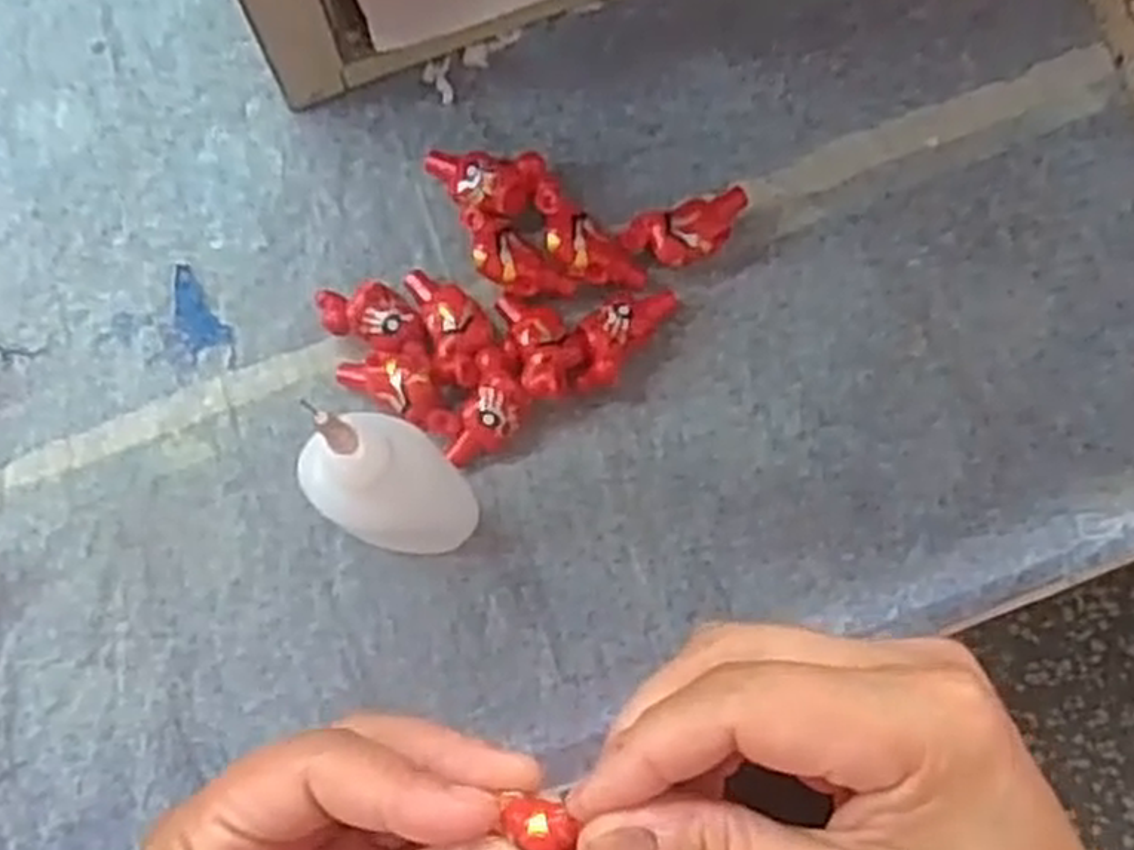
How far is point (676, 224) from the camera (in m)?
0.328
